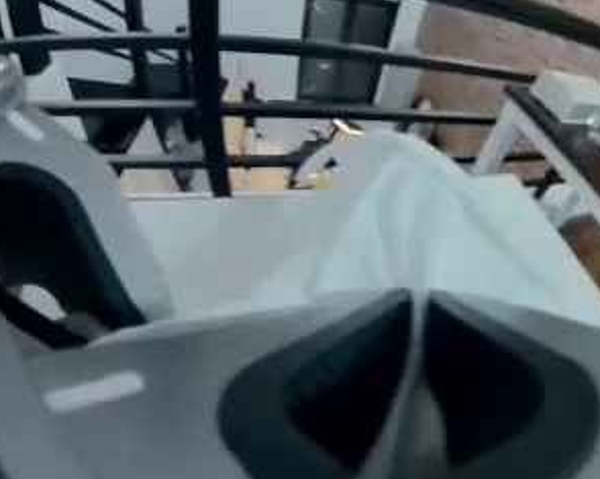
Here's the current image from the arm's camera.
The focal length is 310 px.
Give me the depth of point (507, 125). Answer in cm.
About 65.4 cm
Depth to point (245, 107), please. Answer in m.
About 0.767 m
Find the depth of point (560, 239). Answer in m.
About 0.318 m
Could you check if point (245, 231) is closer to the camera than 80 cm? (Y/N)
Y
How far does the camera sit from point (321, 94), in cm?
About 653.6 cm
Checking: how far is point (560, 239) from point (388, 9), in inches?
About 262.2 in
